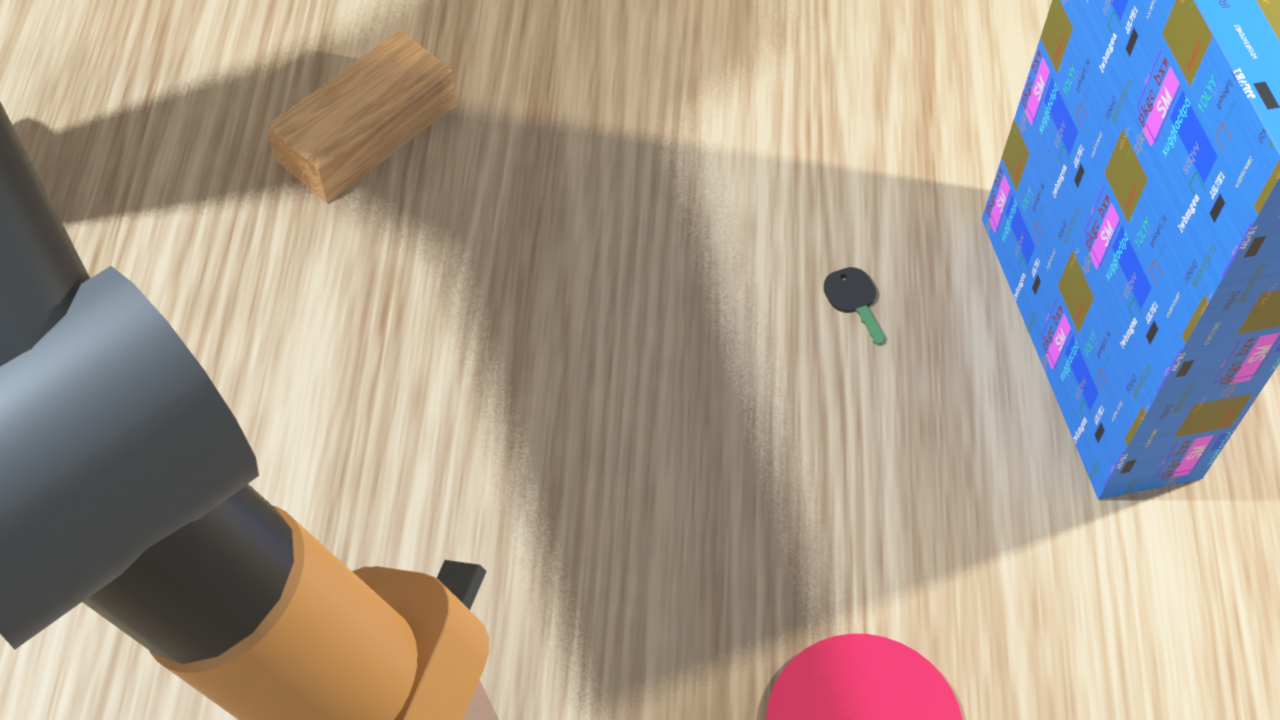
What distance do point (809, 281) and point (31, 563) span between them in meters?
0.601

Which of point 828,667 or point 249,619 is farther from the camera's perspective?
point 828,667

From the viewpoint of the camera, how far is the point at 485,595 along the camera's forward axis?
82.3 centimetres

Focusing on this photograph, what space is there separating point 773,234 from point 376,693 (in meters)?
0.511

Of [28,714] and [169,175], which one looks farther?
[169,175]

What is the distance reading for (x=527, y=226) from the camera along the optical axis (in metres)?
0.949

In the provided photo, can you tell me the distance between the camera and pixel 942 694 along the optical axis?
0.795m

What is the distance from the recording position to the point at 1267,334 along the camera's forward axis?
2.415ft

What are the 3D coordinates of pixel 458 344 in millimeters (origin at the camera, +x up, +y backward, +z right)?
(9, -904, -102)

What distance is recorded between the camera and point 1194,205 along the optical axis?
2.281 ft

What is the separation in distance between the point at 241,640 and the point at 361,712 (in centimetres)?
5.6

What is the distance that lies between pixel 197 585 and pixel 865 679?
44.1 centimetres

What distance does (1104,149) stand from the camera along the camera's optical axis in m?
0.773

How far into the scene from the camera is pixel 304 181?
958mm

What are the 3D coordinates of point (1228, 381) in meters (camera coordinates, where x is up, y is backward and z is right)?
(-0.010, -0.769, 0.282)

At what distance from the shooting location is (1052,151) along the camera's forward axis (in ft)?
2.739

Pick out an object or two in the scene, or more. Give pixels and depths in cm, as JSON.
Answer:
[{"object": "key", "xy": [853, 297], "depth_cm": 92.1}]

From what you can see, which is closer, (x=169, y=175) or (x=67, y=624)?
(x=67, y=624)
